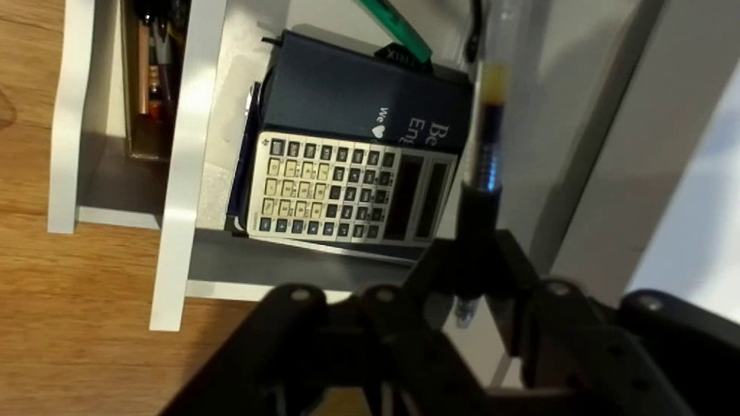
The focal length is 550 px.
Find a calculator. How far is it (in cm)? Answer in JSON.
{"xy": [342, 191], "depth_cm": 36.0}
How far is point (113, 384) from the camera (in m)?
0.98
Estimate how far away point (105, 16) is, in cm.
36.9
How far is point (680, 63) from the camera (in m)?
0.16
